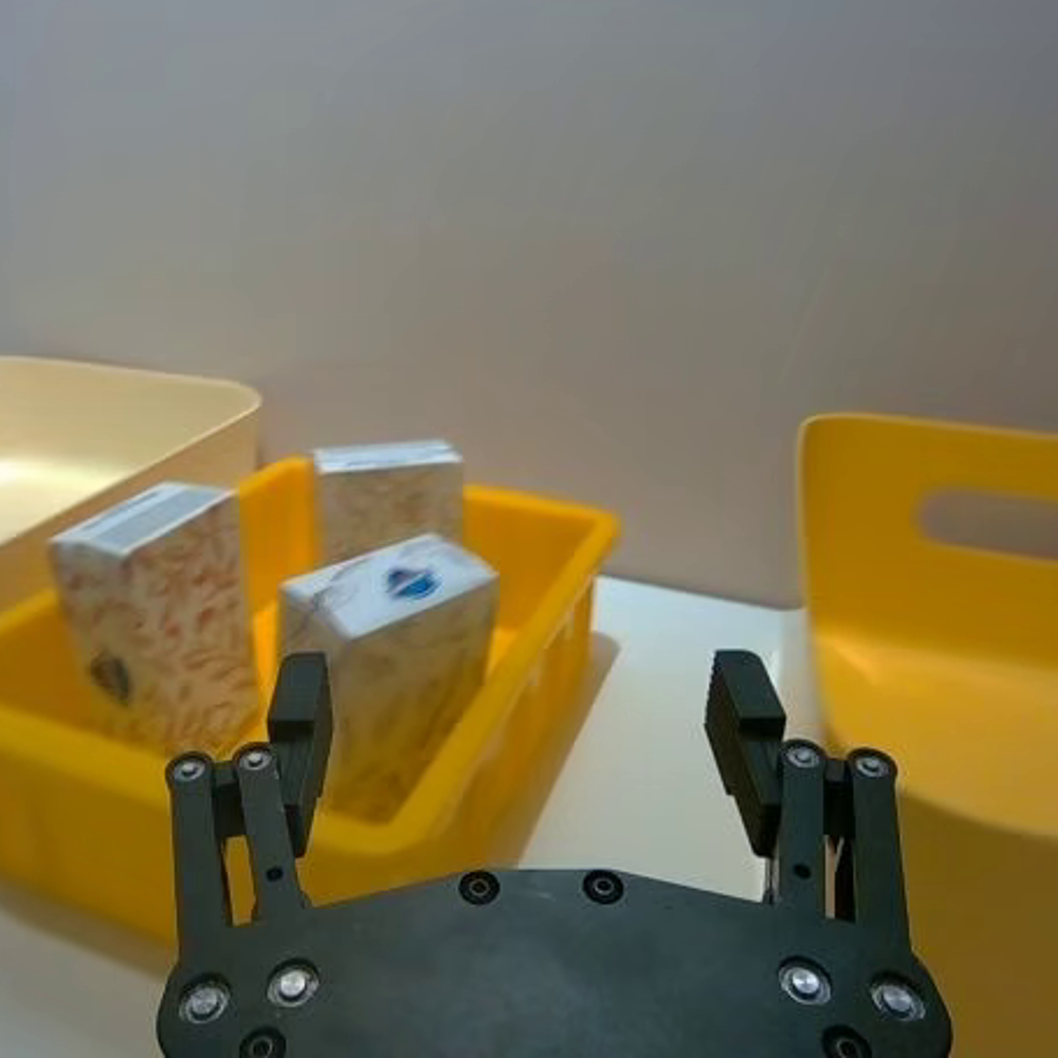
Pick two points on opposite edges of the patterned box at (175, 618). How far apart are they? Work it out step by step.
Actual span ≈ 6.5 cm
Endpoints: (74, 630), (248, 611)
Span in the image = √((248 − 74)² + (630 − 611)²) = 175 px
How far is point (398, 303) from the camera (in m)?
0.519
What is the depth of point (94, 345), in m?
0.612
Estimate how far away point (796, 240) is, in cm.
43.3
